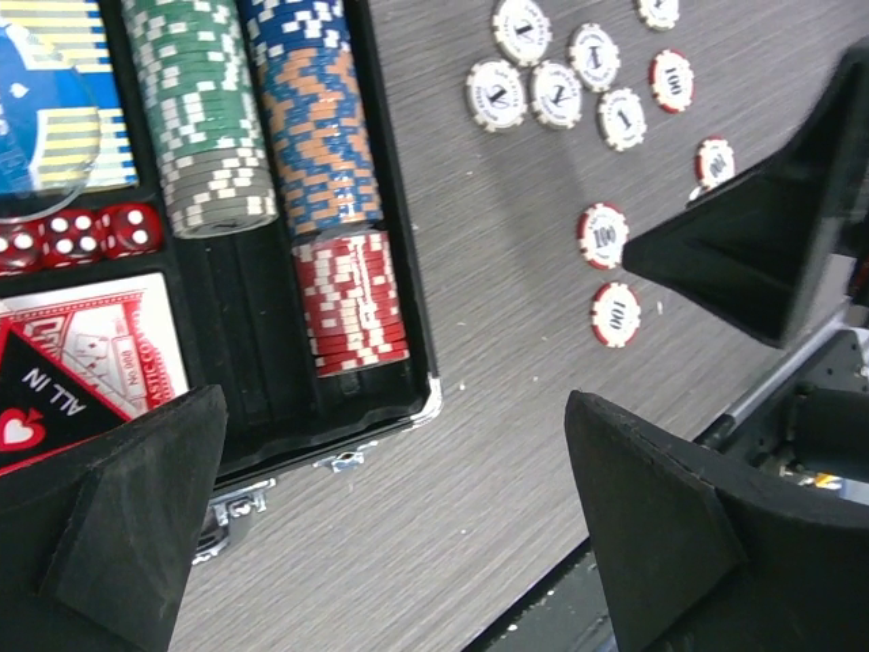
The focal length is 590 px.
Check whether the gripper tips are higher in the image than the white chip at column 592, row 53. no
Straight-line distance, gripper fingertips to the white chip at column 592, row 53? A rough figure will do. 0.29 m
